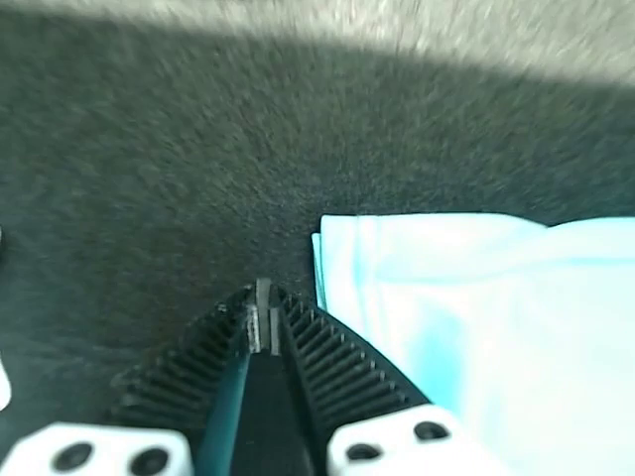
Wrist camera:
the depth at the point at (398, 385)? about 3.6 inches
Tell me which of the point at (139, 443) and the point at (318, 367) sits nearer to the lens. the point at (139, 443)
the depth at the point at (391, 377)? about 3.7 inches
